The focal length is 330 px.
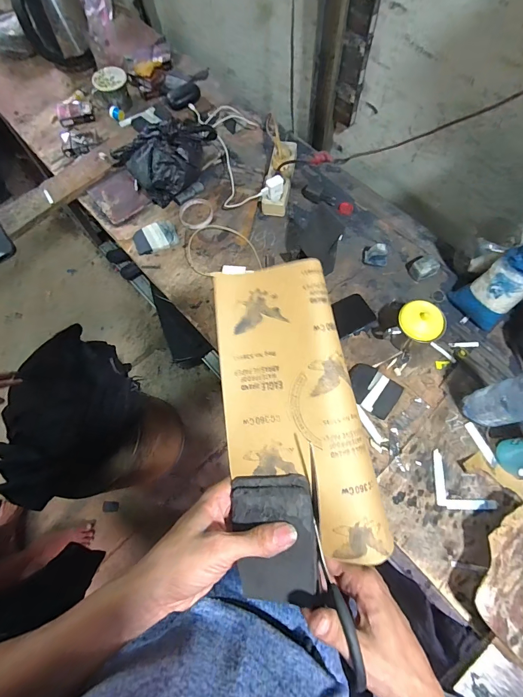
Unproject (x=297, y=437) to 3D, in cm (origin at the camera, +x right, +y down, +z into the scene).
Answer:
(3.3, 8.1, 30.6)

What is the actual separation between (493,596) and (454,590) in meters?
0.068

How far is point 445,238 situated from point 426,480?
65.4 cm

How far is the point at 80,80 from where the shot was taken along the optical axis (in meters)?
1.023

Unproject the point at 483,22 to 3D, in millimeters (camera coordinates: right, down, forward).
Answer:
(359, -527, 541)

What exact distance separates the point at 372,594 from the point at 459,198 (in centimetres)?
85.1

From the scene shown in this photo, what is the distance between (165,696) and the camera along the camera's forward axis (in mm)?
236

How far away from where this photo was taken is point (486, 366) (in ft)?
2.229

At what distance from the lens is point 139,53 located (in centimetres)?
100.3

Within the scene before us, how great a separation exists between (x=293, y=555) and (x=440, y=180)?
0.863 m

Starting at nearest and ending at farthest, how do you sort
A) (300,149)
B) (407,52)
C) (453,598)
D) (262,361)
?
(262,361) < (453,598) < (407,52) < (300,149)

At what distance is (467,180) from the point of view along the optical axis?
752 mm

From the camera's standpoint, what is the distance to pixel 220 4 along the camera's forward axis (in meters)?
0.916

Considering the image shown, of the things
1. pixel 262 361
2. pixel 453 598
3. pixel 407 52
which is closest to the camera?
pixel 262 361

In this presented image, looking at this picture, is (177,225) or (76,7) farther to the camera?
(76,7)

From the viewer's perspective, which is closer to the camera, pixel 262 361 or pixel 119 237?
pixel 262 361

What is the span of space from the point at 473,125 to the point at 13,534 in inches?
79.60

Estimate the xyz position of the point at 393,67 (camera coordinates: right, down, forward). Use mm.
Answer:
(273, -583, 693)

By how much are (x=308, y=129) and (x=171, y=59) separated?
47.9 cm

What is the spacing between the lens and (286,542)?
0.276 metres

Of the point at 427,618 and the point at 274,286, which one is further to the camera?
the point at 427,618

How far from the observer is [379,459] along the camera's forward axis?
62.5 cm

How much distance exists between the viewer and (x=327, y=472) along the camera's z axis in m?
0.300
